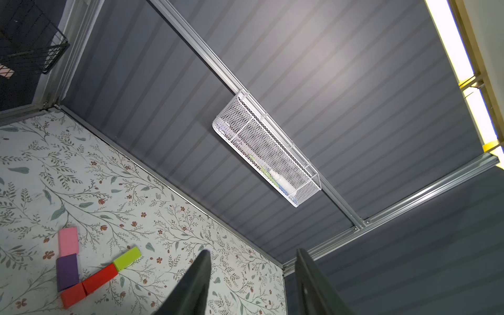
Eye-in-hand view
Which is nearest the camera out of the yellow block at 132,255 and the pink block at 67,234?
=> the pink block
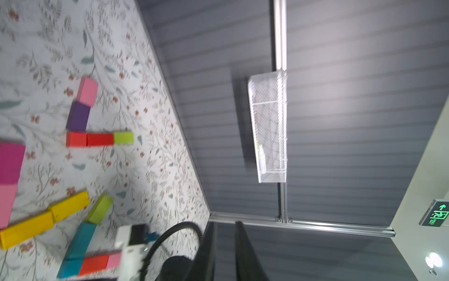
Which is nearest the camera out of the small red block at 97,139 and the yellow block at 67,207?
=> the yellow block
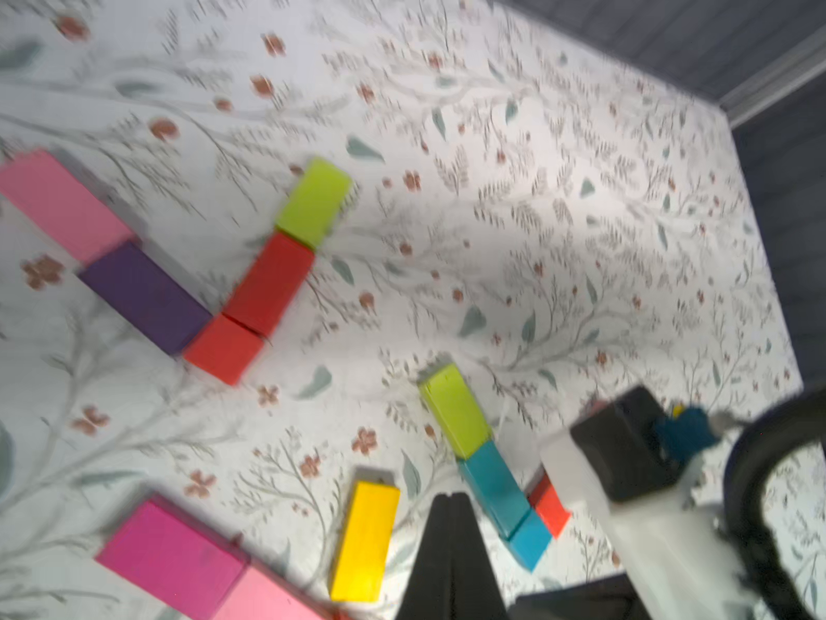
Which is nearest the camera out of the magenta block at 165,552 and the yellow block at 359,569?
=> the magenta block
